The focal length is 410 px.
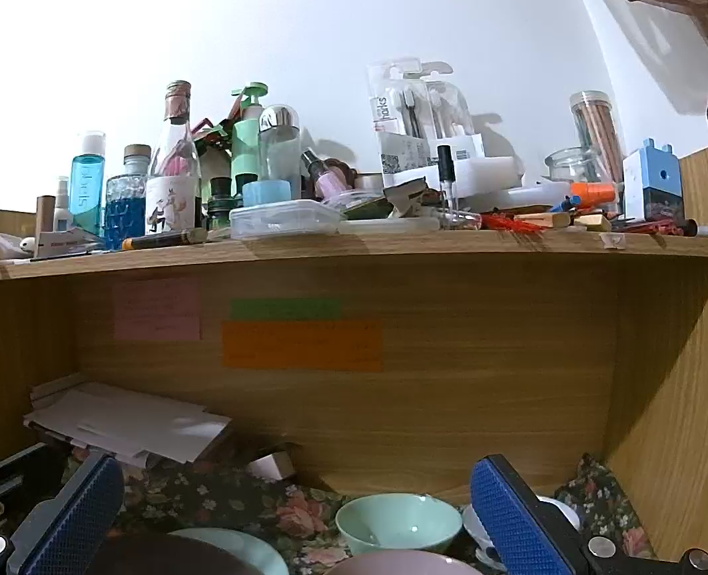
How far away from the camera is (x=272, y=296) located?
50.9cm

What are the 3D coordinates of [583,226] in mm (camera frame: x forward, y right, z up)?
(263, 165, 48)

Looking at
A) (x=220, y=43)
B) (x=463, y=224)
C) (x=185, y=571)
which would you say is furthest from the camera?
(x=220, y=43)

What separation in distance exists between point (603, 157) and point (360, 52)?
33.9 cm

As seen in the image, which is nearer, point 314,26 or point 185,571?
point 185,571

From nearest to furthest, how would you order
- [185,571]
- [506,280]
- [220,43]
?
[185,571] → [506,280] → [220,43]

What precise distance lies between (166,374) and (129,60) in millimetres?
523

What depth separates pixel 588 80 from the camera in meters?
0.48

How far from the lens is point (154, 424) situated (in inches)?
16.44

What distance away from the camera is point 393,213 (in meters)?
0.30

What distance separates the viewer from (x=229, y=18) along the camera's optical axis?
0.53 m

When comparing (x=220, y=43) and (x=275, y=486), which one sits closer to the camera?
(x=275, y=486)

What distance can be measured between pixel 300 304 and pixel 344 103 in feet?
0.89

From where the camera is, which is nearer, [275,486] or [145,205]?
[145,205]

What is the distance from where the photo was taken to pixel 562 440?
18.58 inches

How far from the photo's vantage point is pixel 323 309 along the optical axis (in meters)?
0.50

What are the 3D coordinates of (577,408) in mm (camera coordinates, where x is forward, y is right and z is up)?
(469, 299, -145)

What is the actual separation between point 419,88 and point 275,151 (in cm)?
18.6

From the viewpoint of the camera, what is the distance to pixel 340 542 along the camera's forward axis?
1.391 ft

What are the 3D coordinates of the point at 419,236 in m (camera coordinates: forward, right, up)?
(0.276, 0.044, 0.035)

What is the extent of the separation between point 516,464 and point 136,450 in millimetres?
466

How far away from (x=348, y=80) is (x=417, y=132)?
14.5 cm

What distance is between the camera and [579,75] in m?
0.48
